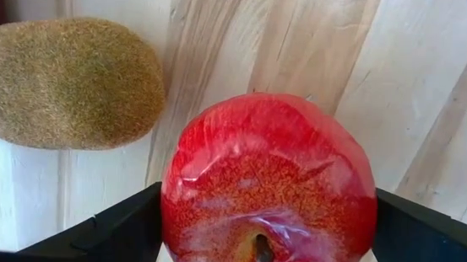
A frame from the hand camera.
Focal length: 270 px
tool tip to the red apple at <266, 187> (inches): 1.3
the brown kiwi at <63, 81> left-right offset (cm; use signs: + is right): -6.9
